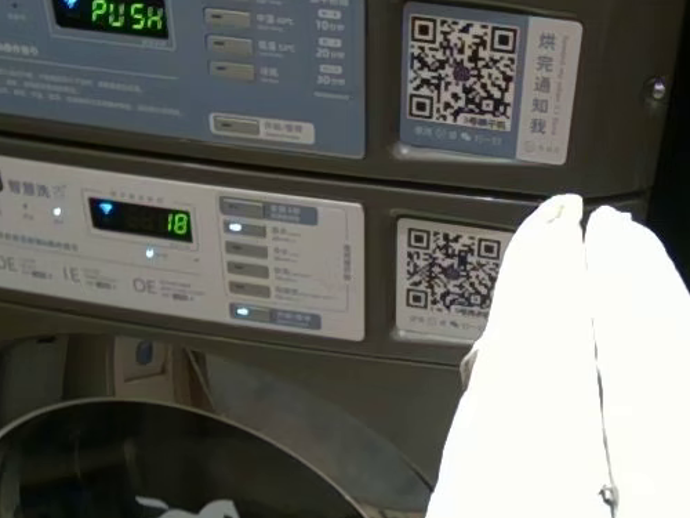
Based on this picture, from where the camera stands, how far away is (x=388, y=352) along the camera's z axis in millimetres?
629

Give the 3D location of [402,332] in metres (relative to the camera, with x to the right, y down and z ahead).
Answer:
(0.040, 0.049, 0.618)

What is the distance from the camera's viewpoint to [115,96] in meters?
0.578

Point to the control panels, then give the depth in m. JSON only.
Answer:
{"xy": [141, 42], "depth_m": 0.555}

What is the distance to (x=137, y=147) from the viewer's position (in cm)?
59.2

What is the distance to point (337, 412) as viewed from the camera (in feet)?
2.220

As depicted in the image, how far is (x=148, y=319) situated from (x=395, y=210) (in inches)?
7.95

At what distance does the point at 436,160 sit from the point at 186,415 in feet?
1.017

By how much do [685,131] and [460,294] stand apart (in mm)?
176

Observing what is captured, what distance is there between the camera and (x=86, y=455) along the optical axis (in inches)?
31.15

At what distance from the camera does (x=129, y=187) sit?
0.609m

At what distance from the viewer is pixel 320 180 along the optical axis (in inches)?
22.51

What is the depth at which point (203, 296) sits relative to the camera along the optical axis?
64.0 centimetres

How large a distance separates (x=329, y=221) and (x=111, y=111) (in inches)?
5.68

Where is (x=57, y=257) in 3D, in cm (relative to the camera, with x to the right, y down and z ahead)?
(-18.9, 0.0, 65.6)

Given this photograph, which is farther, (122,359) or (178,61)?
(122,359)

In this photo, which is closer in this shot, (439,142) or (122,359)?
(439,142)
